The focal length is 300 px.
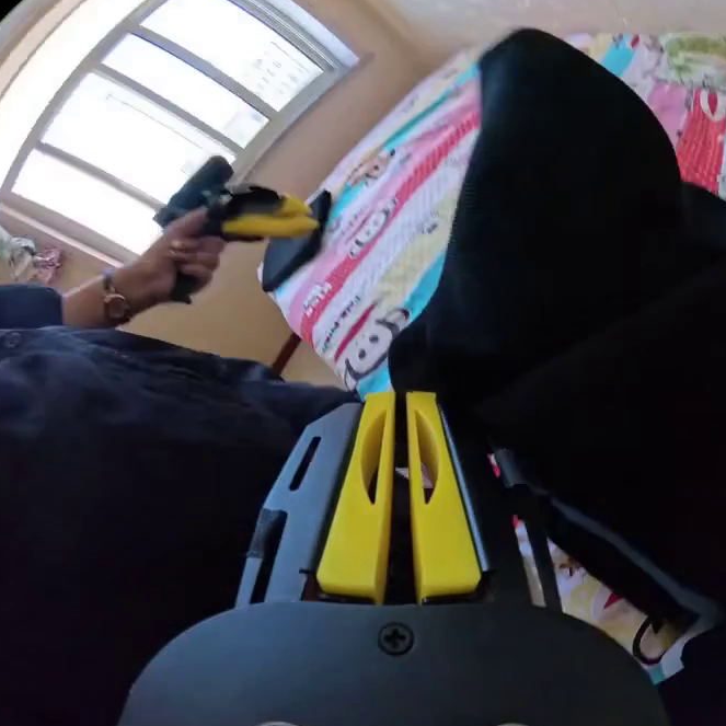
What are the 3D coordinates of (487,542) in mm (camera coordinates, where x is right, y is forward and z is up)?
(29, 59, -41)

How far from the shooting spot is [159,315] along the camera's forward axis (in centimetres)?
167.5

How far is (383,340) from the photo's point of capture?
589 millimetres

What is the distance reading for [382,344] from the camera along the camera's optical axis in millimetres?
585

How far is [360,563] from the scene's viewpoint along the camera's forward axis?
58 mm

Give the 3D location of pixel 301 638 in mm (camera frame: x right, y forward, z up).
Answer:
(-12, 39, -47)

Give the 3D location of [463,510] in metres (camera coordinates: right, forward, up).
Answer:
(0.025, 0.068, -0.037)

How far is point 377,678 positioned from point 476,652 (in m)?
0.017

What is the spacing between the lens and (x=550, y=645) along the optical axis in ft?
0.103

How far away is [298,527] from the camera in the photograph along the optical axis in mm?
66

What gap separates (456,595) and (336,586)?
2.6 centimetres

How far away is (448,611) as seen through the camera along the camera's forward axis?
0.137 ft

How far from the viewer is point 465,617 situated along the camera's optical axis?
0.131 feet

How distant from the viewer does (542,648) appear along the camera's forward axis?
31 millimetres
